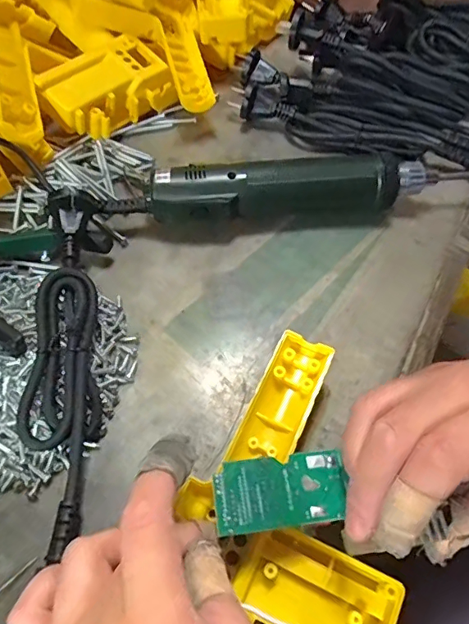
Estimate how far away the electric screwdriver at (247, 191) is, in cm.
36.8
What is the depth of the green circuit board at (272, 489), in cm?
23.3
